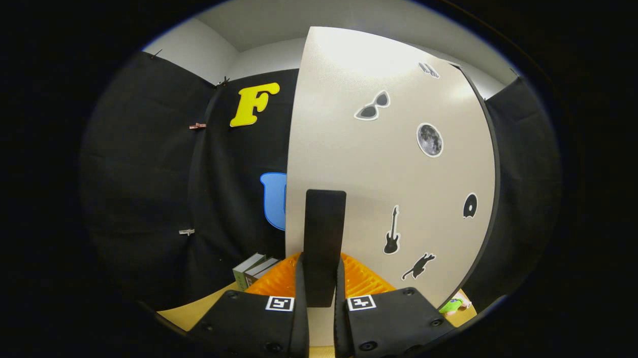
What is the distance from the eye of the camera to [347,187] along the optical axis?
7.02 inches

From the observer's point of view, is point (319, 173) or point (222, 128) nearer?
point (319, 173)

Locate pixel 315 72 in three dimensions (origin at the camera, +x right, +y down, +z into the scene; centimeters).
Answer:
(-0.4, -17.3, 18.6)

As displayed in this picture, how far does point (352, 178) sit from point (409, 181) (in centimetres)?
7.2

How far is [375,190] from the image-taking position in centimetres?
17.7

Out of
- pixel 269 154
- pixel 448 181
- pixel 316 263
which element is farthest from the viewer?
pixel 269 154

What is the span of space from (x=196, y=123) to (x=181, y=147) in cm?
20.6

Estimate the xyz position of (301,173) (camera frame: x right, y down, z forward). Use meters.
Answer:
(-0.019, -0.007, 0.182)

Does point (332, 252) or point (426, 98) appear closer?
point (332, 252)

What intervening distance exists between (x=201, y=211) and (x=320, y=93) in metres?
0.946

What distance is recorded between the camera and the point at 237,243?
2.402 feet

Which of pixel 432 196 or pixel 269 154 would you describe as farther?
pixel 269 154

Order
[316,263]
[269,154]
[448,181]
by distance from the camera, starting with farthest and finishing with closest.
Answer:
[269,154]
[448,181]
[316,263]

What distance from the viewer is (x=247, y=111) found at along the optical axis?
0.773 metres

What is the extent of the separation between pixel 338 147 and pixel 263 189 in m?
0.609

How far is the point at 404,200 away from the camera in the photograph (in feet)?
0.571

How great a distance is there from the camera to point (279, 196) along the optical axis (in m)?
0.701

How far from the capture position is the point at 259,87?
78.8cm

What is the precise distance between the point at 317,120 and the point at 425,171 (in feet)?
0.499

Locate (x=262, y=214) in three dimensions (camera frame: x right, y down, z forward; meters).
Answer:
(-0.265, 0.187, 0.710)

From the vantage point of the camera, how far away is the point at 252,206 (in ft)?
2.362

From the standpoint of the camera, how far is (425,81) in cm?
17.0

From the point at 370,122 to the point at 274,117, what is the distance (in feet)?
2.269
